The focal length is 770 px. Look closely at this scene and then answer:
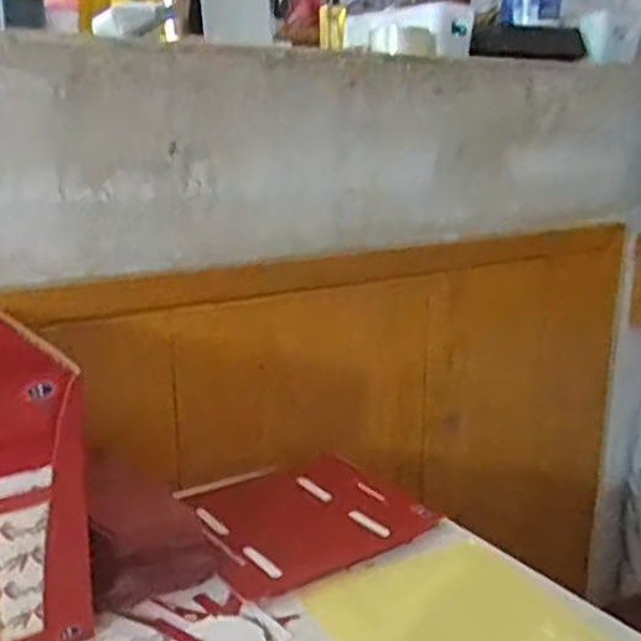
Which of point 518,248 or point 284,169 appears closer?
point 284,169

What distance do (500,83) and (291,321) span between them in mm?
458

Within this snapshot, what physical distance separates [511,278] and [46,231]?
81.3cm

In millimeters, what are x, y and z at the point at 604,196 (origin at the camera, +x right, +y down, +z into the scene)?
(467, -203, 1333)

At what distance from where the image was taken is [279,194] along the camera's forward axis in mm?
976

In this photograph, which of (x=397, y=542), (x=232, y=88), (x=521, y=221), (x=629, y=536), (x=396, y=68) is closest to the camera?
(x=397, y=542)

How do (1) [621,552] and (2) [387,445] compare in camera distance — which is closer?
(2) [387,445]

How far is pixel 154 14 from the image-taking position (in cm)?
82.8

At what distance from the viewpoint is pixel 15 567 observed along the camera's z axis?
574 millimetres

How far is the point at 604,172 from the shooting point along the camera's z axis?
128.7 cm

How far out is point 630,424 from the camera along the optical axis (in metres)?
1.460

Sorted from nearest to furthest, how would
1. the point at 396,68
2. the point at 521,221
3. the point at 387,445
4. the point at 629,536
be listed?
the point at 396,68, the point at 387,445, the point at 521,221, the point at 629,536

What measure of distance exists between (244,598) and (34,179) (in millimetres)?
466

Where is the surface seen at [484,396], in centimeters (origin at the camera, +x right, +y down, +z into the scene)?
(30.8, 14.4, 148.5)

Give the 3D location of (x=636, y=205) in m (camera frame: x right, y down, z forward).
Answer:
(0.522, -0.189, 1.339)

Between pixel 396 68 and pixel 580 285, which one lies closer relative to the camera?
pixel 396 68

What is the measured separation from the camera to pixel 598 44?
51.09 inches

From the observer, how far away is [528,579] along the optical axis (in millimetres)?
736

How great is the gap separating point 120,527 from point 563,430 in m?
1.035

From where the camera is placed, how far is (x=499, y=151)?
1.184 metres

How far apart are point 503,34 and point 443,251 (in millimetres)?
423

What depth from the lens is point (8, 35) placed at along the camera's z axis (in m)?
0.747

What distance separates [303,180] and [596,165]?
1.791 ft
